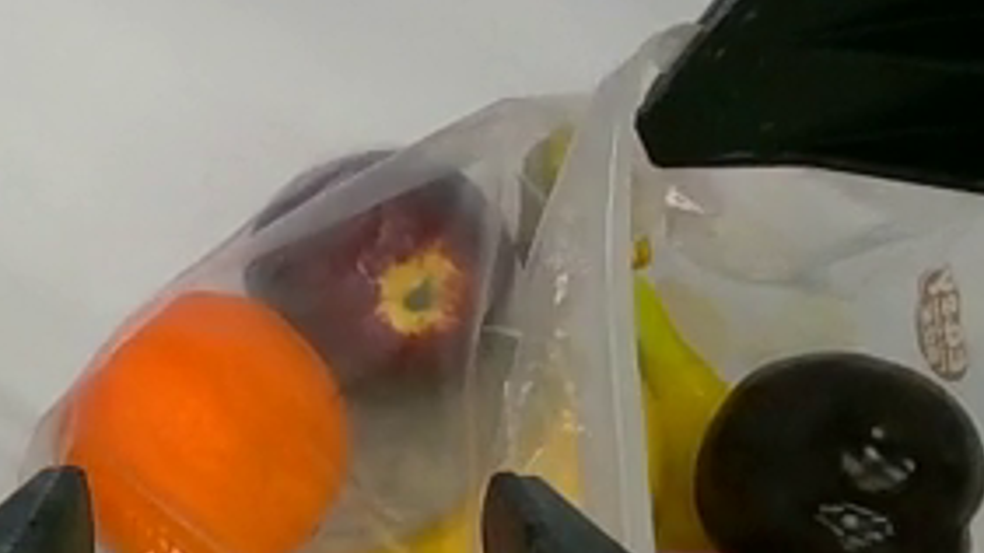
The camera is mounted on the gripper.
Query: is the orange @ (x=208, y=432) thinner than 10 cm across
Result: Yep.
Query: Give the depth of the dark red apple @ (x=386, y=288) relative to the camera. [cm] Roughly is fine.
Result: I'd estimate 35 cm.
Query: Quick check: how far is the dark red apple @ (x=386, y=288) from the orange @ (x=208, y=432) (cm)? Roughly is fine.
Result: Around 6 cm, point to point.
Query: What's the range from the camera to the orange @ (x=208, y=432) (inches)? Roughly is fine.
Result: The depth is 13 in.
